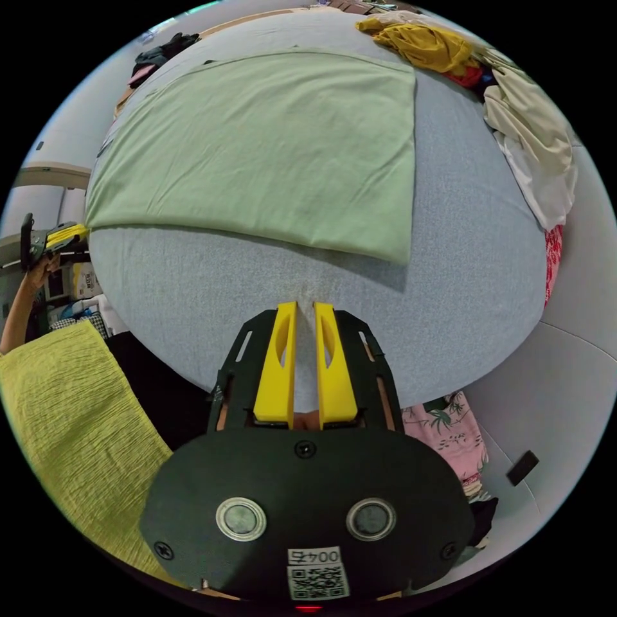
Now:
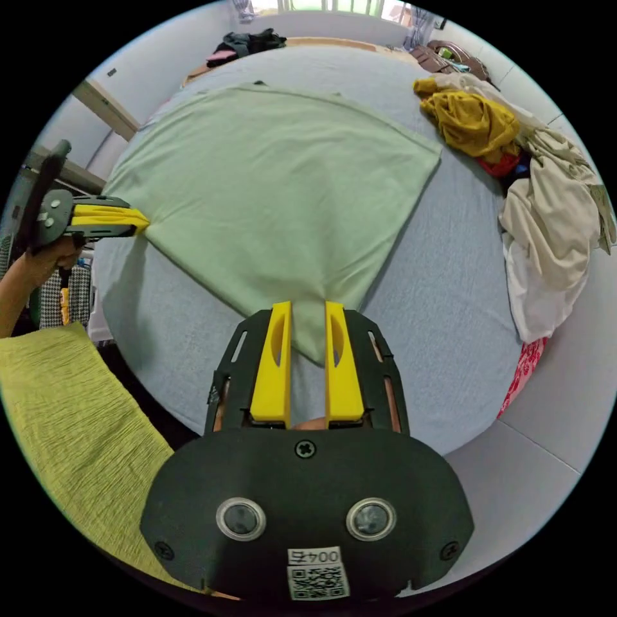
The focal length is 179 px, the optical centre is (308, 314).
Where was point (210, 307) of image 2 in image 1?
[251, 254]
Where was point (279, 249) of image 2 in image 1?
[310, 169]
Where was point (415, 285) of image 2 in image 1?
[444, 180]
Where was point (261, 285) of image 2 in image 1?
[305, 206]
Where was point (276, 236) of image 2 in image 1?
[301, 159]
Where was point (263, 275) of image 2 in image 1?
[303, 197]
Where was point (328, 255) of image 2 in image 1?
[362, 162]
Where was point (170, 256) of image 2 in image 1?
[186, 224]
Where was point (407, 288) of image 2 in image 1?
[439, 184]
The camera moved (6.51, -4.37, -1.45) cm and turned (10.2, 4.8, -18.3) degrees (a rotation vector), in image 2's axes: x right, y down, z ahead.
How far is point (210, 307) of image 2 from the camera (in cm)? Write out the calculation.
In image 1: (251, 254)
Lens distortion: too large to triangulate
Depth ≈ 20.9 cm
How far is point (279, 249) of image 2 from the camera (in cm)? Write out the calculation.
In image 1: (310, 169)
Lens distortion: too large to triangulate
Depth ≈ 19.3 cm
